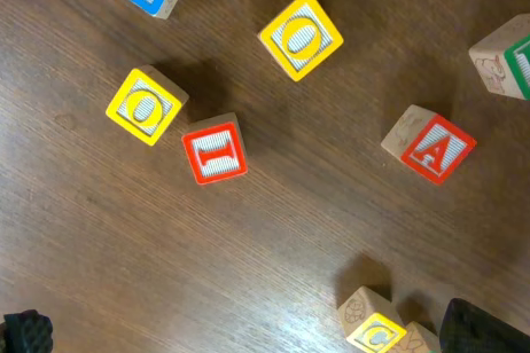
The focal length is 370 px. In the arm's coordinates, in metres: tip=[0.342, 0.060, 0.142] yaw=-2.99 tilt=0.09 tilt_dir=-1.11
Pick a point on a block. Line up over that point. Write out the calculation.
Block: at (528, 54)
Going straight down, the gripper lands at: (239, 178)
Gap right in the image ≈ 0.139 m
Gap up in the image ≈ 0.068 m
Image right, in the arm's axes = (cos(yaw), sin(yaw)) = (cos(-2.99), sin(-2.99)) = (-0.989, -0.151)
Image up, in the arm's axes = (-sin(yaw), cos(yaw)) = (0.151, -0.989)
Move = gap right * image right + gap up * image up = 0.139 * (-0.989, -0.151) + 0.068 * (0.151, -0.989) = (-0.127, -0.088) m
Target = tip + move = (0.342, 0.060) + (-0.127, -0.088) = (0.215, -0.028) m
Length of the move = sqrt((-0.127)^2 + (-0.088)^2) = 0.155 m
Lined up before the move (within 0.02 m)? 0.155 >= 0.02, so no
